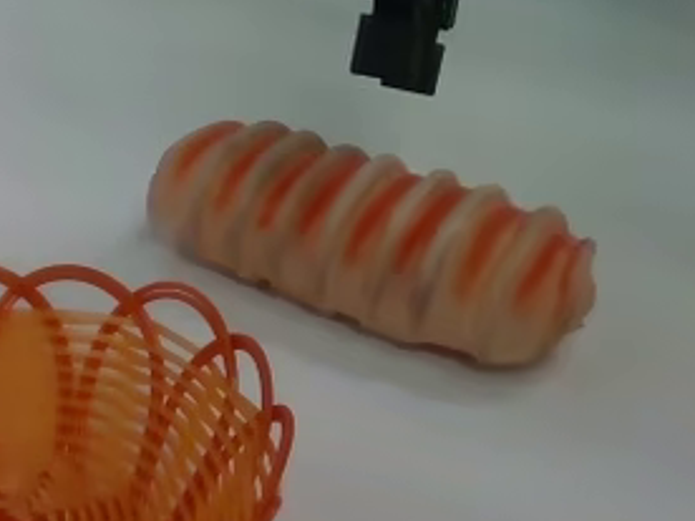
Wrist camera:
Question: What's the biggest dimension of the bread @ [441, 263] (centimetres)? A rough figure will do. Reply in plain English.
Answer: The physical length of the bread @ [441, 263] comes to roughly 14 centimetres.

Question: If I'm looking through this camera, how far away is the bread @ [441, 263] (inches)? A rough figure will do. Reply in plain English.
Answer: The range from the camera to the bread @ [441, 263] is 17 inches.

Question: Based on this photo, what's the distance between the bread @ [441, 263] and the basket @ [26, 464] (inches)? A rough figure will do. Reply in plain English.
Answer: In the real scene, the bread @ [441, 263] and the basket @ [26, 464] are separated by 5 inches, point to point.

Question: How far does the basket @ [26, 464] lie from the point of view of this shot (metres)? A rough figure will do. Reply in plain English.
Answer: The basket @ [26, 464] has a depth from the camera of 0.36 metres.

